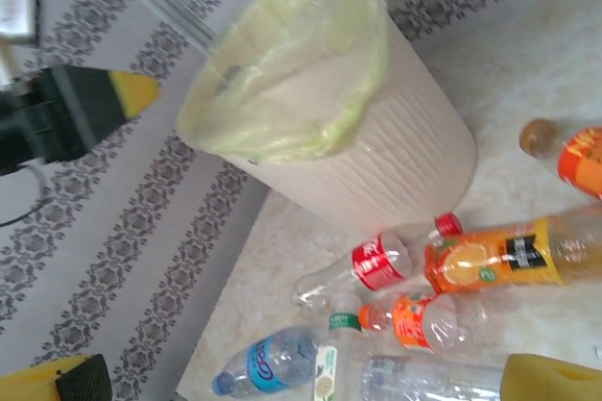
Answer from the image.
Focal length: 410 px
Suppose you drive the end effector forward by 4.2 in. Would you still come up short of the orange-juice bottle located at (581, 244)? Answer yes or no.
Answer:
Yes.
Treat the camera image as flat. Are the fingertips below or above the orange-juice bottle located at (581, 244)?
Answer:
In the camera image, the fingertips are below the orange-juice bottle located at (581, 244).
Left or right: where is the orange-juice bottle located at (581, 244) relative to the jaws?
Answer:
Right, I think.
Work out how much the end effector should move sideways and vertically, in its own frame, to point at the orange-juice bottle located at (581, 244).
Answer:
Shift 8.7 in right and 3.4 in down.
